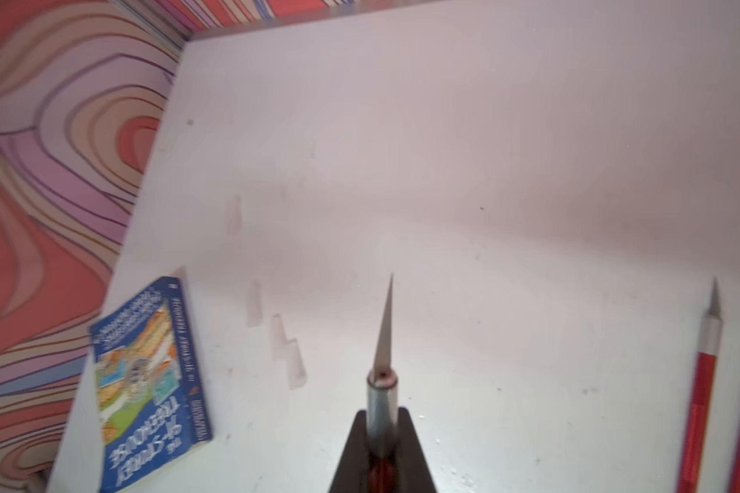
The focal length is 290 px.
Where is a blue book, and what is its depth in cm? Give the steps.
Location: (150, 390)
Edge pixels: (122, 305), (156, 469)
Size in the image = √((156 − 122)² + (469 − 305)²) = 167 px
Real size ≈ 19.5 cm
Depth = focal length × real size ÷ size in the image = 290 × 19.5 ÷ 167 = 33.9 cm
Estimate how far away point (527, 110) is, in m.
0.246
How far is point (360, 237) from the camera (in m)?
0.291
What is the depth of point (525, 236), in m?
0.230
